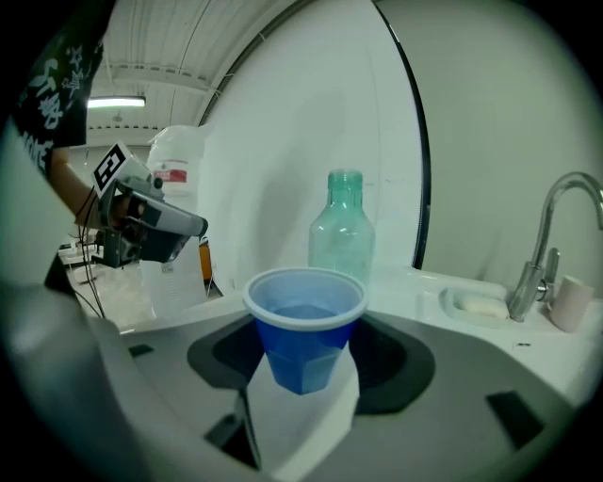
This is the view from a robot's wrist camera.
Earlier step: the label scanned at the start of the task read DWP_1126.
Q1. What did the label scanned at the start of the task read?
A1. The label read DWP_1126.

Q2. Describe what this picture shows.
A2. A gripper's wide-angle camera shows a blue plastic cup with a white rim in front of a greenish glass bottle, with a sink tap to the right and a person's arm with another handheld device to the left.

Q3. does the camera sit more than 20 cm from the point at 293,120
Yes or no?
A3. yes

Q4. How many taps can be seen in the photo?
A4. There is one tap.

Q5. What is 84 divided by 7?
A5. 84 divided by 7 is 12.

